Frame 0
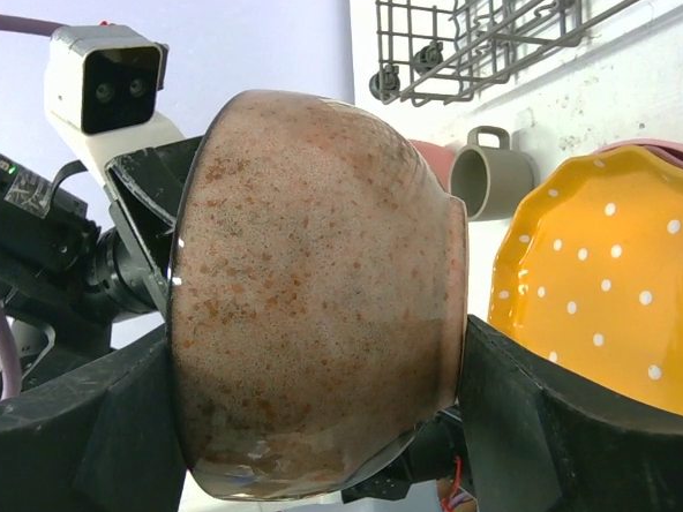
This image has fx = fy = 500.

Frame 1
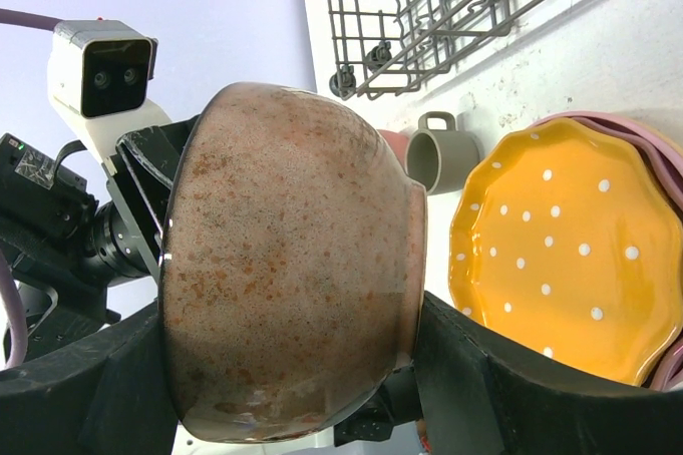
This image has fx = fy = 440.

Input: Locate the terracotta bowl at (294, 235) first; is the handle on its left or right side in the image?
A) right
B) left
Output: A)
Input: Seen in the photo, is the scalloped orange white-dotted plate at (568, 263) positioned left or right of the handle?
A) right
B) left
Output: A)
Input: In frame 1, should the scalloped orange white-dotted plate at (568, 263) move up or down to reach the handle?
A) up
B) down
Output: A)
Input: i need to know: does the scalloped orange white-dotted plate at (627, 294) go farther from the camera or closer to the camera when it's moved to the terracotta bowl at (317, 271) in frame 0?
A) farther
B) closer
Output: B)
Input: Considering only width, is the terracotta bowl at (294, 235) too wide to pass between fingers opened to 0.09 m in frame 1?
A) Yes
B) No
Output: B)
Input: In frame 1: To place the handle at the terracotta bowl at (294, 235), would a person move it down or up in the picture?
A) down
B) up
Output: A)
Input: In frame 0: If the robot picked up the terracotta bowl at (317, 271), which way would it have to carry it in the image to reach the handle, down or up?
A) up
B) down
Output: A)
